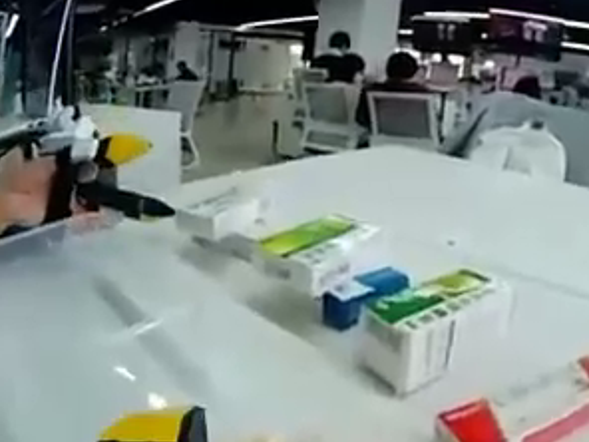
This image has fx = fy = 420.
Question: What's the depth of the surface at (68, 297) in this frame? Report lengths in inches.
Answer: 16.0 in

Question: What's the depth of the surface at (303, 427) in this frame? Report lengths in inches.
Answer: 10.0 in

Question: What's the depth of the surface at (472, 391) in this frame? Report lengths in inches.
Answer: 10.6 in

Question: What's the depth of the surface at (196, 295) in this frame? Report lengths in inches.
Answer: 16.4 in

